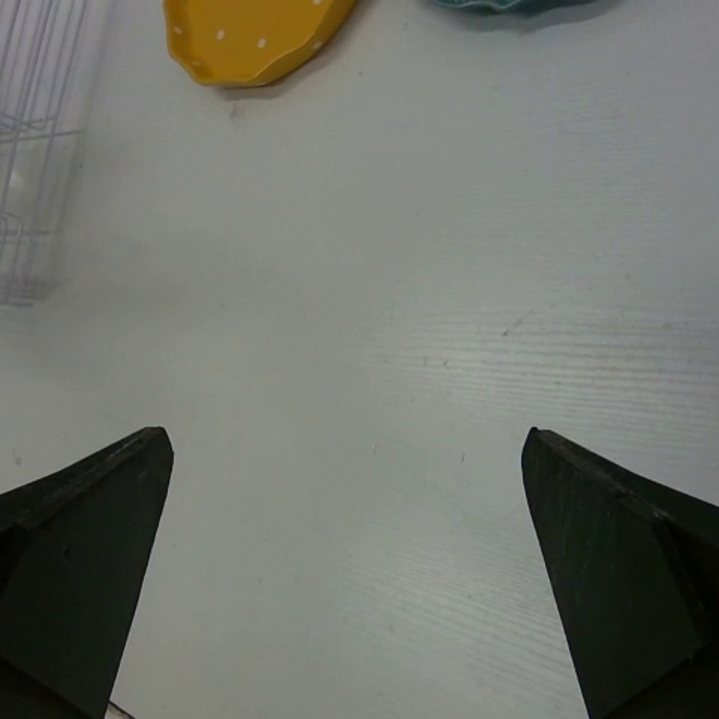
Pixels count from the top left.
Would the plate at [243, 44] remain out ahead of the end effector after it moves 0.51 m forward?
No.
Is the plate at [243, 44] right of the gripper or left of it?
left
